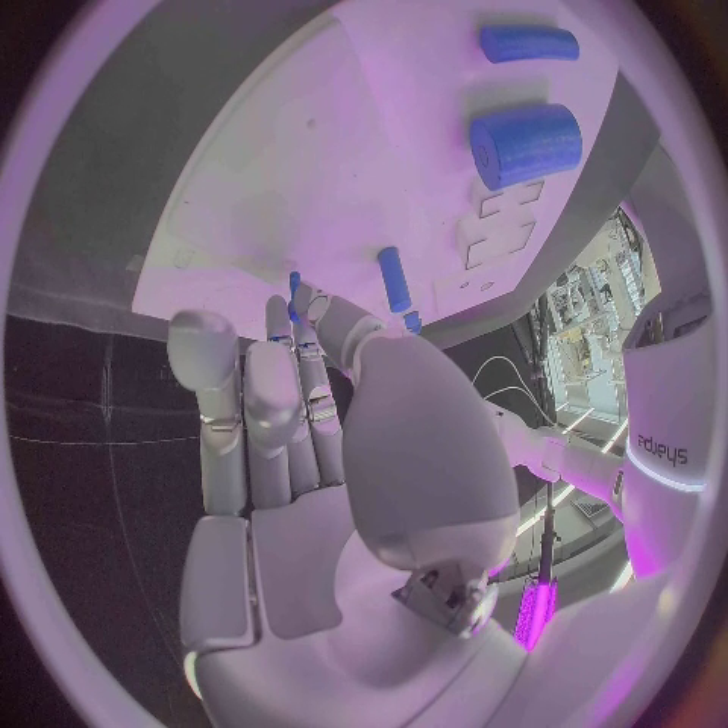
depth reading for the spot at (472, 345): 71.4 centimeters
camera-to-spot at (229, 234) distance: 10.5 centimeters
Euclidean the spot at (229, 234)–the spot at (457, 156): 14.4 centimeters
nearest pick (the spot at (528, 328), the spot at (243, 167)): the spot at (243, 167)
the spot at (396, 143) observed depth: 8.1 centimeters
